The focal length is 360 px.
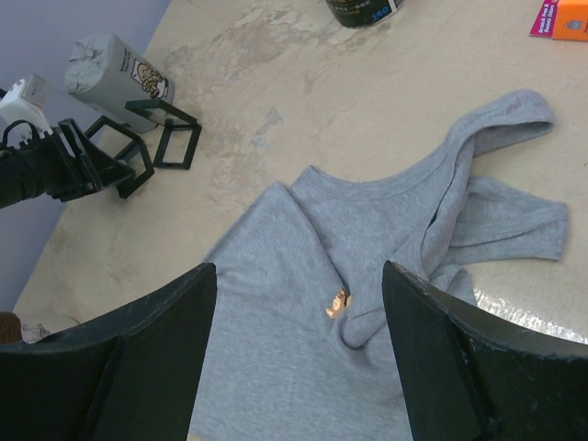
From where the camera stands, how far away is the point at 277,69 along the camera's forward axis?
486 mm

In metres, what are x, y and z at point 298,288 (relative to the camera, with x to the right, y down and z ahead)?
(-0.003, 0.064, 0.376)

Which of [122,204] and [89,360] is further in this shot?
[122,204]

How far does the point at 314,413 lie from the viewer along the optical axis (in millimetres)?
343

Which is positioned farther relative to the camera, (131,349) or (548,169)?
(548,169)

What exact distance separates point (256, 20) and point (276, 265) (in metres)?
0.377

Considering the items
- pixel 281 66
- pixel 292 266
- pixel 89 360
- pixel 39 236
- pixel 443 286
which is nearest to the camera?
pixel 89 360

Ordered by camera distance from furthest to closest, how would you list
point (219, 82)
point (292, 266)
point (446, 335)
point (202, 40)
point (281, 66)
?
point (202, 40) > point (219, 82) > point (281, 66) > point (292, 266) > point (446, 335)

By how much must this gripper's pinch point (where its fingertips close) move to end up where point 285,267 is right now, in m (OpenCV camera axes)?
(-0.016, 0.027, 0.239)

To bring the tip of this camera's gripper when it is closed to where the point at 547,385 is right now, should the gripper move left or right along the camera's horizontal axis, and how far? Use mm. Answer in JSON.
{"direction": "right", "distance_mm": 36}

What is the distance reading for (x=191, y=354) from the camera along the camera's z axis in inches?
4.49

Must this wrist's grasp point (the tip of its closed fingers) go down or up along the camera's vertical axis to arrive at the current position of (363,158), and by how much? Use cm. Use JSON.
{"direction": "up", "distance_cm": 9.1}

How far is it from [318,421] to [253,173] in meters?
0.288

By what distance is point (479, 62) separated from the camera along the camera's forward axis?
36.1cm

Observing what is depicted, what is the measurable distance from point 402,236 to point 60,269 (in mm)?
562

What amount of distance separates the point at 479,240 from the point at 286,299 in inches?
7.56

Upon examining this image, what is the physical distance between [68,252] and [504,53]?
671 mm

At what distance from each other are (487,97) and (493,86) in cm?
1.3

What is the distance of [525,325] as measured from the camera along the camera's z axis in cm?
28.8

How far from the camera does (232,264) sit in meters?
0.422

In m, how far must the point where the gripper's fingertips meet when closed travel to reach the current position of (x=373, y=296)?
0.172

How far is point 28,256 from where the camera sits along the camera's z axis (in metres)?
0.633

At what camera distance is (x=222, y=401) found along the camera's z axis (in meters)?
0.390

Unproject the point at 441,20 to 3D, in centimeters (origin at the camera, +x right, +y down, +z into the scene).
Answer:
(15.4, -22.6, 39.3)

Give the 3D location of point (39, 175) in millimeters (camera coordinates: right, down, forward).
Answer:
(-321, -63, 438)

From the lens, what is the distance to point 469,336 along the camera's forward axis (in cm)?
7.2
